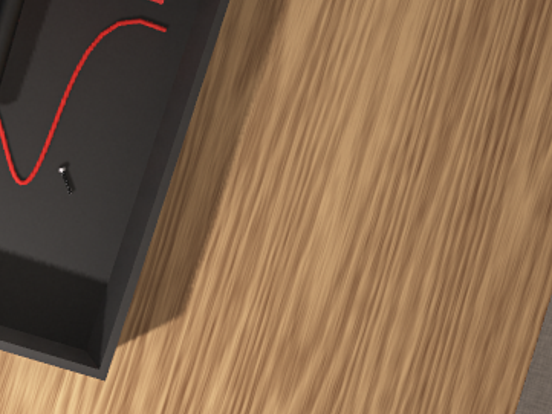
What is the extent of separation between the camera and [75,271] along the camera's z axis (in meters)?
1.29

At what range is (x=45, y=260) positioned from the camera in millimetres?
1283

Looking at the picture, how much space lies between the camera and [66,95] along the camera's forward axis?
1276 mm

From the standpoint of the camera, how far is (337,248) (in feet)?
4.54

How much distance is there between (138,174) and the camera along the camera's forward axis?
130.9 cm

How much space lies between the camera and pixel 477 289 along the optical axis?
1.44m

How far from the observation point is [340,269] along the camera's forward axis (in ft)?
4.55
